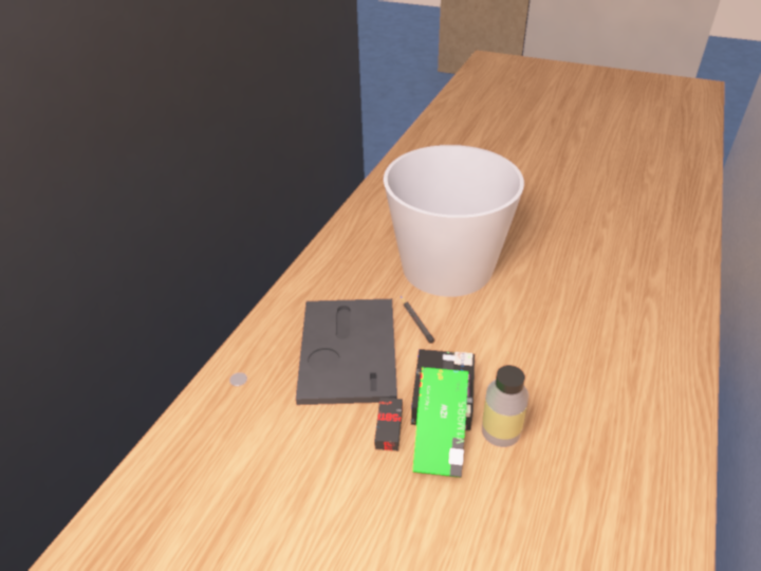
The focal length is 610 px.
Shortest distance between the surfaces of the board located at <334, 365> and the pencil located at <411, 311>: 1.3 cm
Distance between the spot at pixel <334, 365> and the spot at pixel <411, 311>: 14.0 cm
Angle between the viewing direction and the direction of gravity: 49 deg
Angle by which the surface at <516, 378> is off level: 0 deg
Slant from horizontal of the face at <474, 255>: 80 deg
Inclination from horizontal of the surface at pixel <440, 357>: 0 deg
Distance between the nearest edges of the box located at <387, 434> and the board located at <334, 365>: 0.6 cm
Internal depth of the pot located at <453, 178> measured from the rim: 15.2 cm
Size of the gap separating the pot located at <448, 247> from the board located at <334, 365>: 4.8 cm
